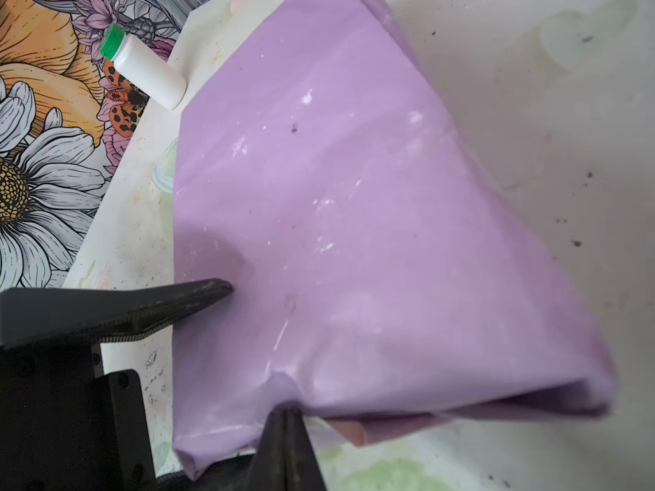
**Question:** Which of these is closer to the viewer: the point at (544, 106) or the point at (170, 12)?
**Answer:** The point at (544, 106).

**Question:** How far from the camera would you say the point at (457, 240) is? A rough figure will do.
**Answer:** About 9cm.

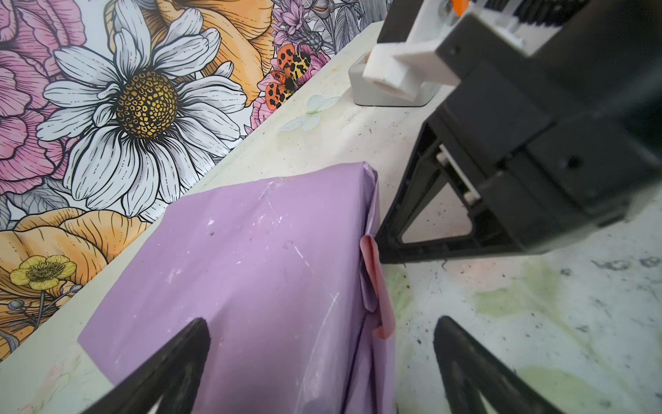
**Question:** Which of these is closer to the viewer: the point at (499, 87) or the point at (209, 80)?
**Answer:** The point at (499, 87).

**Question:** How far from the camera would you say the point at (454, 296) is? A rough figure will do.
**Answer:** About 15cm.

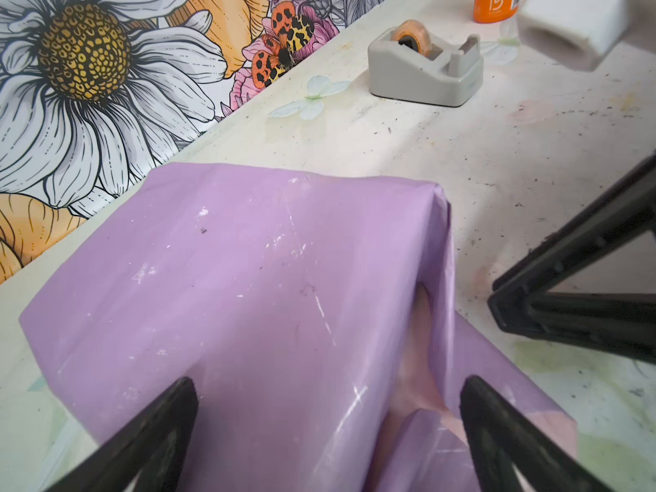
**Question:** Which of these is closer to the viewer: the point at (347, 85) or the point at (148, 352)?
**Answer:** The point at (148, 352).

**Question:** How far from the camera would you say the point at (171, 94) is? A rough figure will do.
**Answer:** About 40cm.

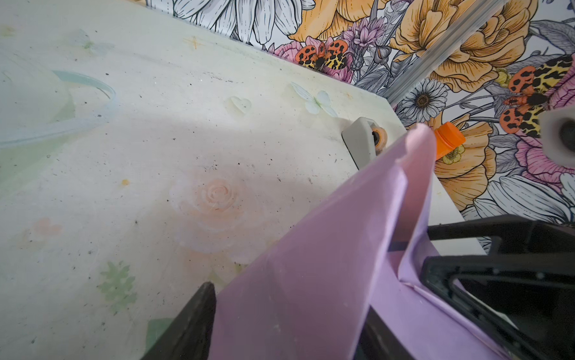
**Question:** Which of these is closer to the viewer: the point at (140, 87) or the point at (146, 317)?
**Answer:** The point at (146, 317).

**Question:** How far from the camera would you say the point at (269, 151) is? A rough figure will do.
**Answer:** About 31cm.

